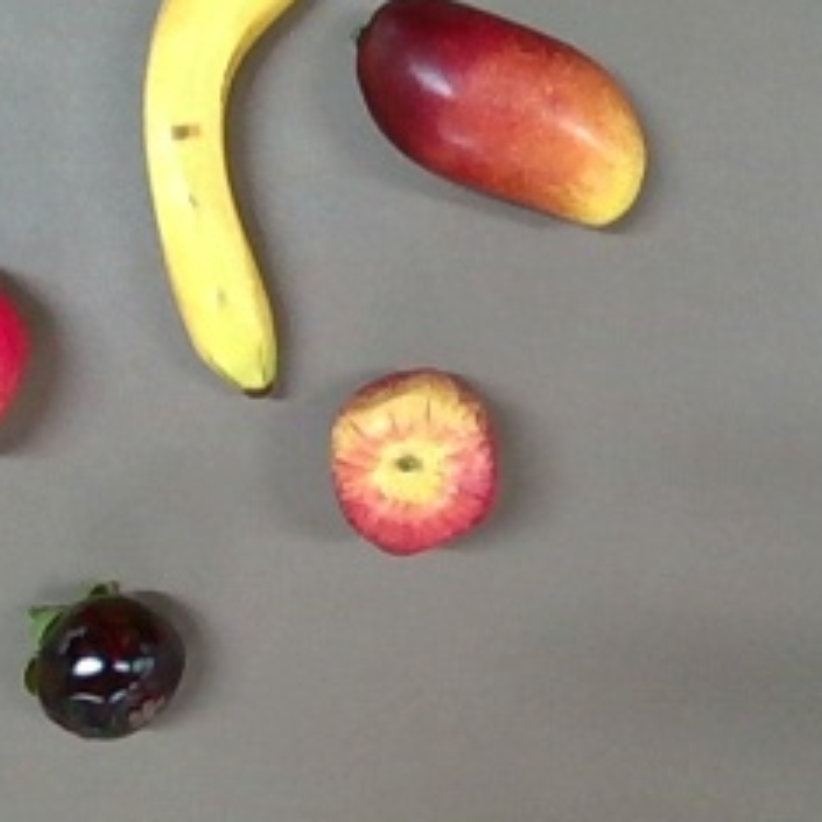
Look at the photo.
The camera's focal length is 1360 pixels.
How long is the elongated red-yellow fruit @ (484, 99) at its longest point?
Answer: About 0.116 meters, I think.
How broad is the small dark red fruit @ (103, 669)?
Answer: Maybe 0.062 meters.
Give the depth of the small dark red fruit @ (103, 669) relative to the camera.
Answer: Close to 0.547 meters.
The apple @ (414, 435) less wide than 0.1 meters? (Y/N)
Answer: Y
